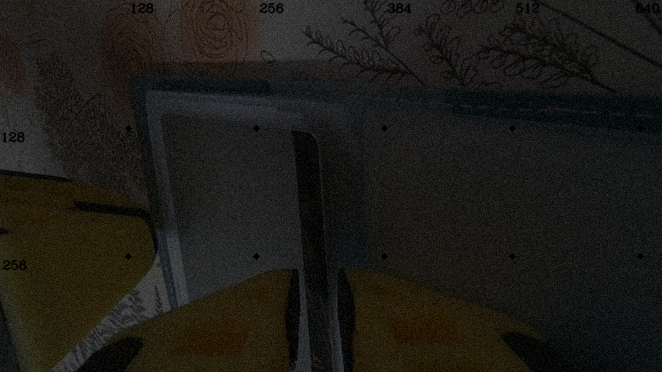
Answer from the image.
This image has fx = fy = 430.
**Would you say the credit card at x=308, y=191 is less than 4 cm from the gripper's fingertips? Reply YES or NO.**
YES

